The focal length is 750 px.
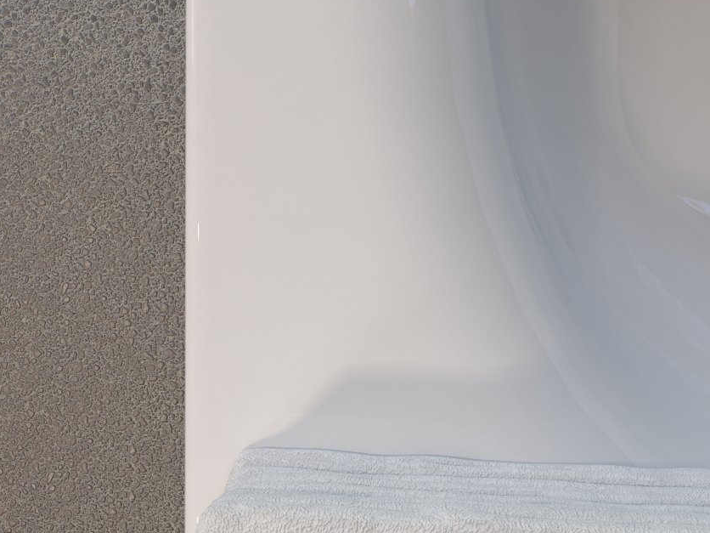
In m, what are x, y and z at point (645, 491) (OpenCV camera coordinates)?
(0.16, 0.12, 0.41)

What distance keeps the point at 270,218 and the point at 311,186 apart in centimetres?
3

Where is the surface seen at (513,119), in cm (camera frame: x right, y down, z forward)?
(15, -14, 73)

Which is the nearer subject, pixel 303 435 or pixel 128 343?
pixel 303 435

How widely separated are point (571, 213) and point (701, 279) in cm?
20

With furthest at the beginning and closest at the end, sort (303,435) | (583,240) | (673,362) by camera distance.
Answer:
(583,240), (673,362), (303,435)

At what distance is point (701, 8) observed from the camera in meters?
0.95

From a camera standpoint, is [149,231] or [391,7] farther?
[149,231]

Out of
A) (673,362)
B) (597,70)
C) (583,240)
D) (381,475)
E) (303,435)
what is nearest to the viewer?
(381,475)

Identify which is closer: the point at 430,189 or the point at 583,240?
the point at 430,189

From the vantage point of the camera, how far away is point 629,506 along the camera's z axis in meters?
0.38

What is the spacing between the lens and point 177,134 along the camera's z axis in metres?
0.96

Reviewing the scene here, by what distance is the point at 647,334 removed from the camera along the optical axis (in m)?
0.70

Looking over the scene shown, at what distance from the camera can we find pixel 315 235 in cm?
46

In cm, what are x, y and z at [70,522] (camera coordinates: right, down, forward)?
(-36, 32, 94)

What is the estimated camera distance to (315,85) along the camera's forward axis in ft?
1.50

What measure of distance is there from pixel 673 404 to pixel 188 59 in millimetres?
443

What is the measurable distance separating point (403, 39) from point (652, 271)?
0.48 m

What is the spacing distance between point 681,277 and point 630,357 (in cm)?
26

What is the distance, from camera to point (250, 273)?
0.45 m

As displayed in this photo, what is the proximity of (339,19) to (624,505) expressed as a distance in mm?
317

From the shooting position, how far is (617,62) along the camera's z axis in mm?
930

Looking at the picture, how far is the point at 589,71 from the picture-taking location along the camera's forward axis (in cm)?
90
